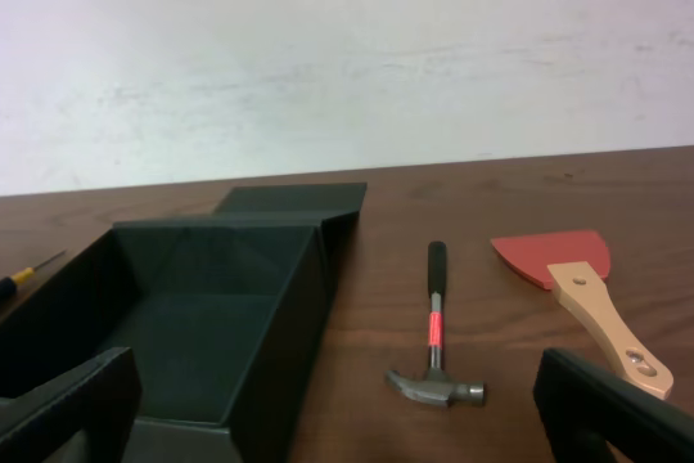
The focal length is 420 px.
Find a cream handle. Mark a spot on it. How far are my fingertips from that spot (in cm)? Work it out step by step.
Where the fingertips would meet: at (333, 383), depth ≈ 9.5 cm
Cream handle: at (582, 295), depth ≈ 31.5 cm
Forward = object depth - fingertip depth = 31.5 - 9.5 = 22.0 cm
Right of the fingertips ≈ 18.9 cm
Down from the fingertips ≈ 1.5 cm
Straight-line distance = sqrt(forward^2 + right^2 + down^2) = sqrt(22.0^2 + 18.9^2 + 1.5^2) = 29.0 cm
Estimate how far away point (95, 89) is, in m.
0.61
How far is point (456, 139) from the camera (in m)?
0.58
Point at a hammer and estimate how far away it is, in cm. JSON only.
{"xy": [436, 391], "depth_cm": 26.8}
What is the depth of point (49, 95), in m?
0.62
